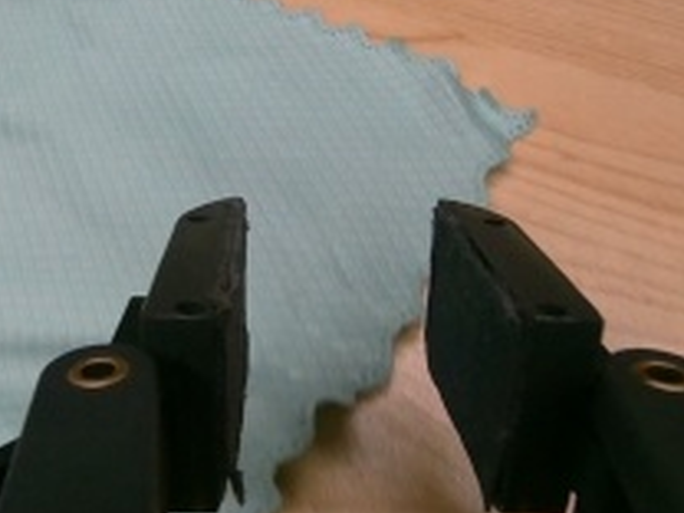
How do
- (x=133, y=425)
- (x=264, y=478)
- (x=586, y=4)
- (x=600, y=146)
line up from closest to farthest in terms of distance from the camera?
1. (x=133, y=425)
2. (x=264, y=478)
3. (x=600, y=146)
4. (x=586, y=4)

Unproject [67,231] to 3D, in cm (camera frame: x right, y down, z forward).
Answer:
(-6.1, -0.5, 15.4)

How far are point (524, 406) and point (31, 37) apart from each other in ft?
0.560

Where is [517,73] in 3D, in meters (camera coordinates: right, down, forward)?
(0.041, -0.043, 0.170)

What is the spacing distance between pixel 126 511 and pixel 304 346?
0.086 metres

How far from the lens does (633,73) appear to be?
16.8 centimetres

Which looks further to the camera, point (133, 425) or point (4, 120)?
point (4, 120)

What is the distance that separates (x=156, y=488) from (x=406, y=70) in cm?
13.6

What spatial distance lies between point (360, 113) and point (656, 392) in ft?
0.363

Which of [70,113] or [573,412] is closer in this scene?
[573,412]

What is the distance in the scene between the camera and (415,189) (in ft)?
0.508

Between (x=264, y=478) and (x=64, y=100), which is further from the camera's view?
(x=64, y=100)

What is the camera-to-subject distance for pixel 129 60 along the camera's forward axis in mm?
181

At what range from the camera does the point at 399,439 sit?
128mm

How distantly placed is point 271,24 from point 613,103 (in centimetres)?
8.5

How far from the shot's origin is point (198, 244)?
84mm

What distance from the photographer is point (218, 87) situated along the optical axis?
0.174m

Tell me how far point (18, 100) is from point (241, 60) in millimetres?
59

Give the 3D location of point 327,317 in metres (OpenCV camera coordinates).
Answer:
(-0.003, 0.012, 0.140)

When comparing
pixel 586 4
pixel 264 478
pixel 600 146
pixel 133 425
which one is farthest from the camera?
pixel 586 4

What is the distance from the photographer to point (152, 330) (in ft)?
0.228

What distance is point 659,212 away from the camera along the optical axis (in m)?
0.149

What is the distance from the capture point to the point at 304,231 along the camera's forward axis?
0.151 m
